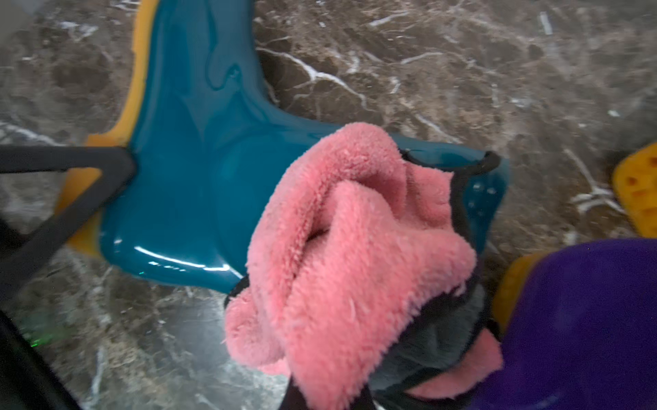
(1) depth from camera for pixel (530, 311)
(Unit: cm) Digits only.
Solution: 14.7
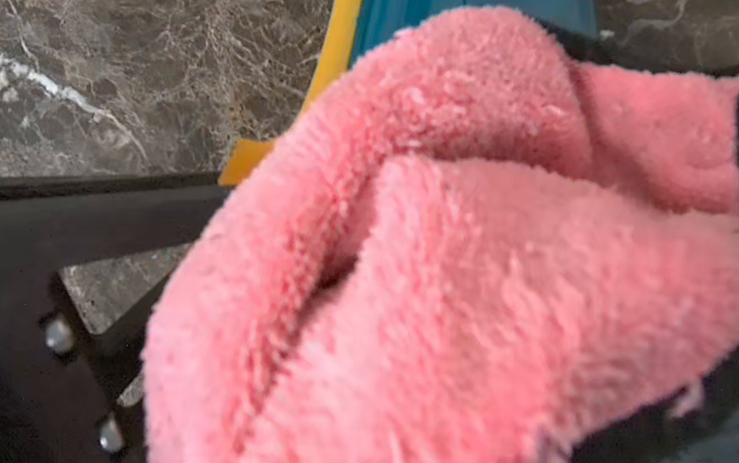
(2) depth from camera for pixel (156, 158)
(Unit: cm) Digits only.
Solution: 25.9
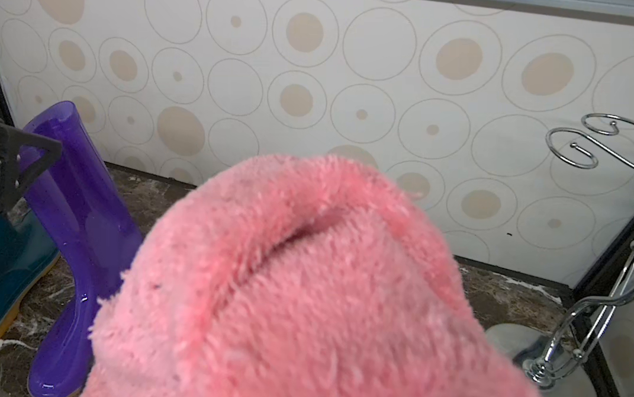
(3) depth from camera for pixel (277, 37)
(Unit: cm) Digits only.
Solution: 60.9
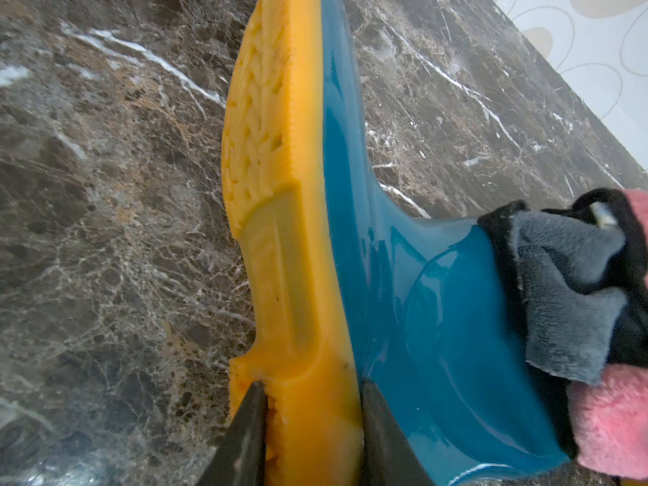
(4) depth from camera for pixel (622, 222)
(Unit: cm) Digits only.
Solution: 16.9
